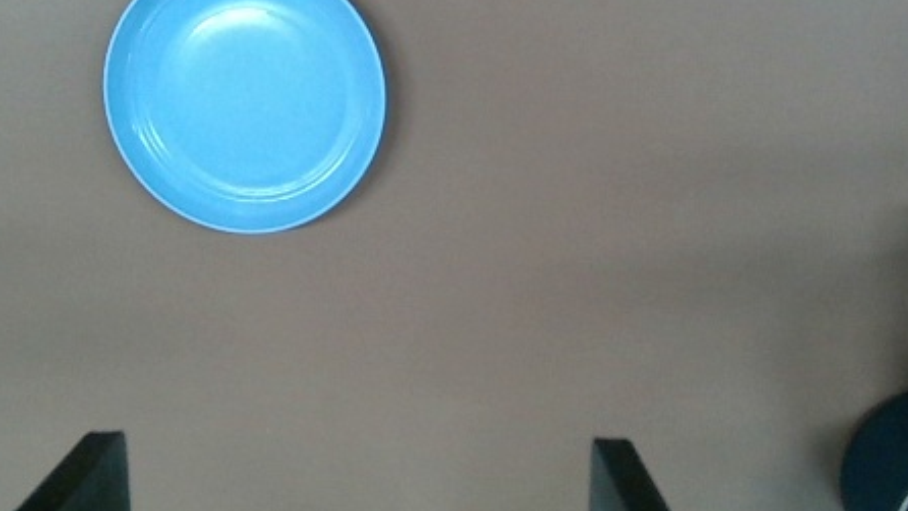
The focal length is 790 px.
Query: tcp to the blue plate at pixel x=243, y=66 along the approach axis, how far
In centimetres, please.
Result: 41.7 centimetres
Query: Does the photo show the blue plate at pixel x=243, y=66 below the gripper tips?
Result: no
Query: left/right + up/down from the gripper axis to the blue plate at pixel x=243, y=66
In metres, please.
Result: 0.111 metres left, 0.087 metres up
